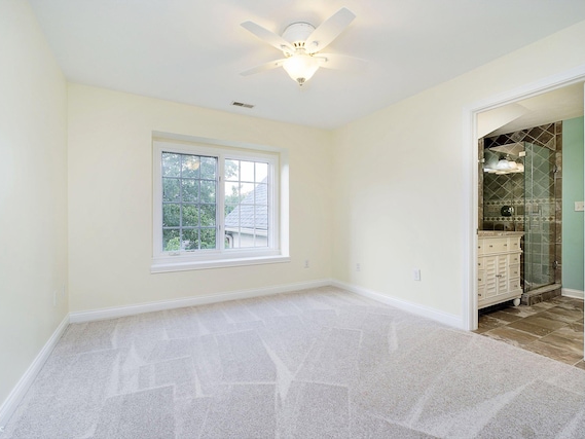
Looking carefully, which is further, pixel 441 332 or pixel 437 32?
pixel 441 332

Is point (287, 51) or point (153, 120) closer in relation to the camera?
point (287, 51)

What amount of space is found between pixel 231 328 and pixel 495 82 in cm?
331

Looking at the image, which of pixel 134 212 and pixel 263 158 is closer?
pixel 134 212

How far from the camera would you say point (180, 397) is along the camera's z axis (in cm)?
173

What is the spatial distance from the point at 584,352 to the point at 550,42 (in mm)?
2361

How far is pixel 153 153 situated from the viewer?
141 inches

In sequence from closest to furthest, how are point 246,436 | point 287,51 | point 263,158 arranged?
point 246,436 → point 287,51 → point 263,158

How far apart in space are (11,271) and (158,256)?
199cm

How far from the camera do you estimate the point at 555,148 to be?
415 cm

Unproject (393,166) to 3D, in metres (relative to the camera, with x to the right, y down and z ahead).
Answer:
(1.24, -0.66, 3.57)

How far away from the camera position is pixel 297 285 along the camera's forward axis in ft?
14.2

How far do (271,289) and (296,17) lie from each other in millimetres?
3205

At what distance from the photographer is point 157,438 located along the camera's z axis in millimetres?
1391

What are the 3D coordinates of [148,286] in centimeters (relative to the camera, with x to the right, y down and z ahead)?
(-166, 77, 333)

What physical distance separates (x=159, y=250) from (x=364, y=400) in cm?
291

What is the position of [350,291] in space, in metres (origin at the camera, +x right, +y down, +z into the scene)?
(0.83, 1.04, 4.19)

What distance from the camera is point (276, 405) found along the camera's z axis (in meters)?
1.65

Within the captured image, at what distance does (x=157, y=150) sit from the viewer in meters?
3.61

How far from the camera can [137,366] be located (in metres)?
2.09

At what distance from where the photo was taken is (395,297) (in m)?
3.53

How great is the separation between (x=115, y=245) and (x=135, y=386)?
179cm

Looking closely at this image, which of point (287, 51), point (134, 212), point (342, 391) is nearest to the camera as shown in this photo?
point (342, 391)
